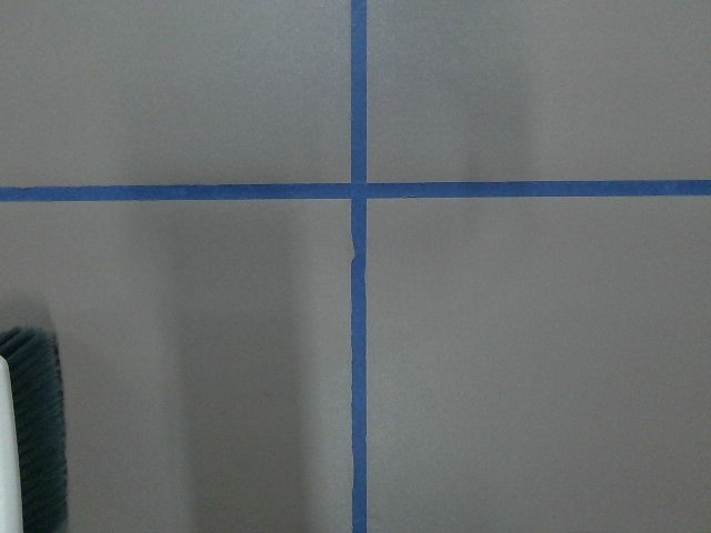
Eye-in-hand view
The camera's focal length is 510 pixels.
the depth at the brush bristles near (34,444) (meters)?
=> Looks like 0.353 m.
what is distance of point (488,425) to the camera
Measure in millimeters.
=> Point (488,425) sits about 346 mm away.
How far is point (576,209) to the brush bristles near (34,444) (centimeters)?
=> The distance is about 39.8 cm.
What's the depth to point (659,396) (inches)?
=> Approximately 13.4 in.
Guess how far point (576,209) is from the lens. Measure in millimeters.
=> 331 mm or so.
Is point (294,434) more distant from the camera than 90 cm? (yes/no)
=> no
